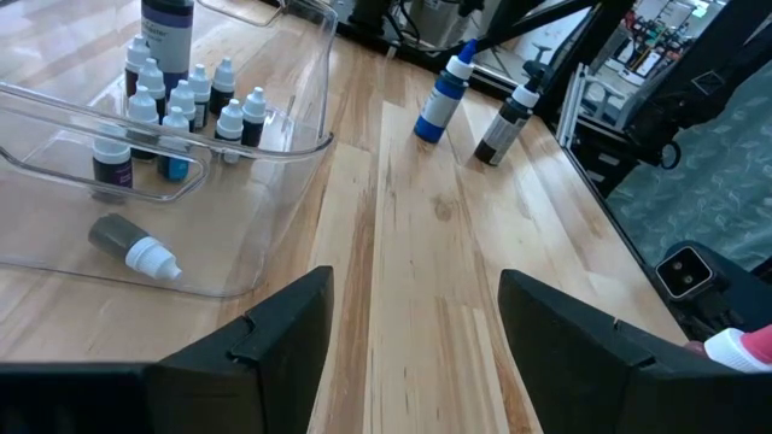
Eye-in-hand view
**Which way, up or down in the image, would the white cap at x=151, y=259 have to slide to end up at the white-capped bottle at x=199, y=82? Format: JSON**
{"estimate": "up"}

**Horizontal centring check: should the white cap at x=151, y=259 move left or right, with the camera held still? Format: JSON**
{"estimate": "right"}

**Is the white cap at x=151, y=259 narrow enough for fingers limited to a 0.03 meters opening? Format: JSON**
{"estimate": true}

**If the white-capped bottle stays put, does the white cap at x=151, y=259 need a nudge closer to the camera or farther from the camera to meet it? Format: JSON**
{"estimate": "farther"}

